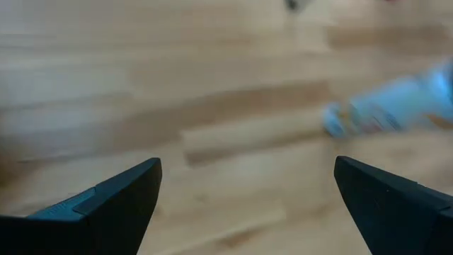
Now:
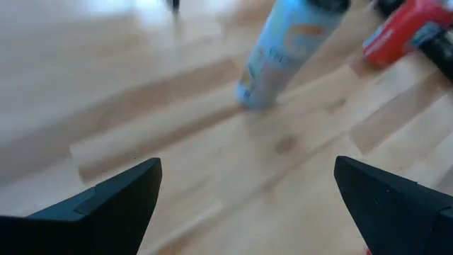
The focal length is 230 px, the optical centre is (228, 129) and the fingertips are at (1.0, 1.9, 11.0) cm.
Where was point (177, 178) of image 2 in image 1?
[255, 183]
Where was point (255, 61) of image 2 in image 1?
[364, 110]
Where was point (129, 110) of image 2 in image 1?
[231, 110]
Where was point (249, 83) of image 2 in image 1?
[346, 122]
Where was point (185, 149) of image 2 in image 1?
[267, 159]
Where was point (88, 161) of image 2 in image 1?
[193, 148]
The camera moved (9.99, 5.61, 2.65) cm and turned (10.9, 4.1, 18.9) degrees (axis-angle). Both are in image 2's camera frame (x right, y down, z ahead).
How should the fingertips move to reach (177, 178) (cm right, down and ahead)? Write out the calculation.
Same point in image 1: (255, 183)
Lens distortion: small
Corrected for the turn = (255, 183) rotated by (-10.9, -4.1, -18.9) degrees = (264, 220)
Shift in x = 264 - 177 = 87 px
Pixels from centre = 264 - 228 = 36 px
Depth = (focal length * move right - pixels from centre * move ahead) / shift = (230 * 9.99 - 36 * 2.65) / 87 = (2297.7 - 95.4) / 87 = 2202.3 / 87 = 25.3 cm
Right of the camera = (x - centre x) * depth / focal length = (177 - 228) * 25.3 / 230 = -5.6 cm
Down from the camera = (y - centre y) * depth / focal length = (178 - 129) * 25.3 / 230 = 5.4 cm
From the fingertips = (right, down, depth) - fingertips = (-5.6, 5.4, 25.3) - (1.0, 1.9, 11.0) = (-6.6, 3.5, 14.3) cm
Is that point where the fingertips would close? no
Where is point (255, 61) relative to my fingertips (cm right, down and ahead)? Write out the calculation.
Same point in image 1: (364, 110)
Lens distortion: small
Corrected for the turn = (364, 110) rotated by (-10.9, -4.1, -18.9) degrees = (335, 115)
Shift in x = 335 - 255 = 80 px
Pixels from centre = 335 - 228 = 107 px
Depth = (focal length * move right - pixels from centre * move ahead) / shift = (230 * 9.99 - 107 * 2.65) / 80 = (2297.7 - 283.55) / 80 = 2014.15 / 80 = 25.2 cm
Right of the camera = (x - centre x) * depth / focal length = (255 - 228) * 25.2 / 230 = 3.0 cm
Down from the camera = (y - centre y) * depth / focal length = (61 - 129) * 25.2 / 230 = -7.5 cm
From the fingertips = (right, down, depth) - fingertips = (3.0, -7.5, 25.2) - (1.0, 1.9, 11.0) = (2.0, -9.4, 14.2) cm
Is that point where the fingertips would close? no
